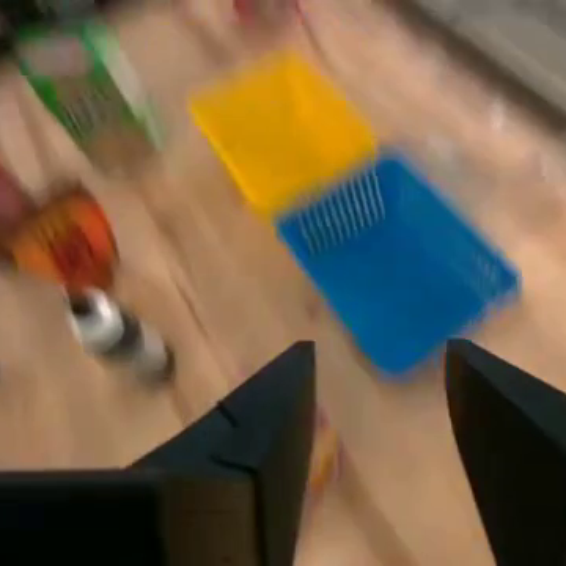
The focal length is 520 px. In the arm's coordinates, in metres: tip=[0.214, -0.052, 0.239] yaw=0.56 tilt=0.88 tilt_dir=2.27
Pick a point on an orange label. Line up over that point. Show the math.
Orange label: pixel (65, 241)
Where the gripper would land: (425, 499)
Offset right in the image: about -0.254 m
Offset up in the image: about 0.177 m
Image right, in the arm's axes = (cos(yaw), sin(yaw)) = (cos(0.56), sin(0.56)) = (0.847, 0.531)
Image up, in the arm's axes = (-sin(yaw), cos(yaw)) = (-0.531, 0.847)
Move = offset right * image right + offset up * image up = -0.254 * (0.847, 0.531) + 0.177 * (-0.531, 0.847) = (-0.309, 0.015) m
Goal = tip + move = (0.214, -0.052) + (-0.309, 0.015) = (-0.095, -0.037) m
Length of the move = sqrt((-0.309)^2 + 0.015^2) = 0.309 m
Lined up to begin with (within 0.02 m)? 0.309 >= 0.02, so no
